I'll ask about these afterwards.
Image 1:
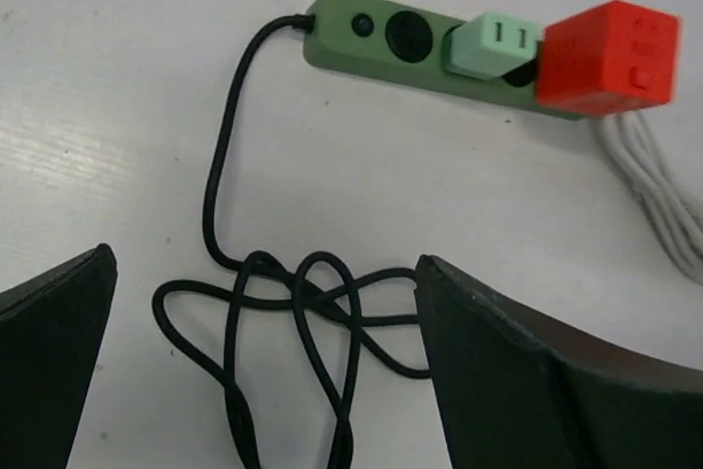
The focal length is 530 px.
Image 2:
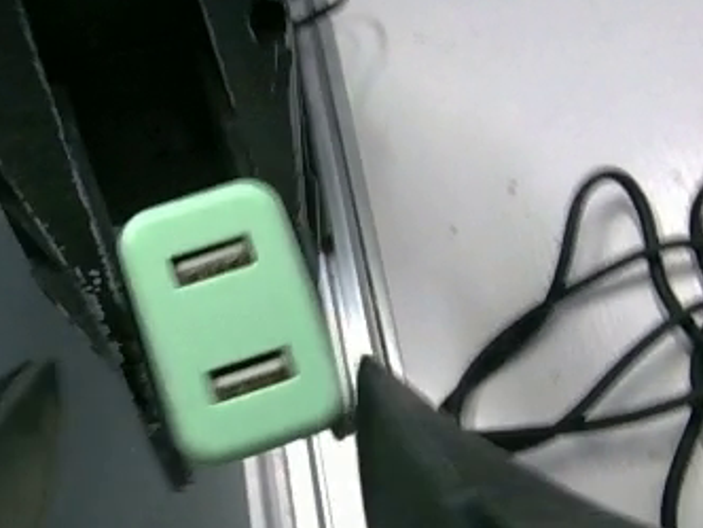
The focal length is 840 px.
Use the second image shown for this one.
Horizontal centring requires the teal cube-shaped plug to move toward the right.
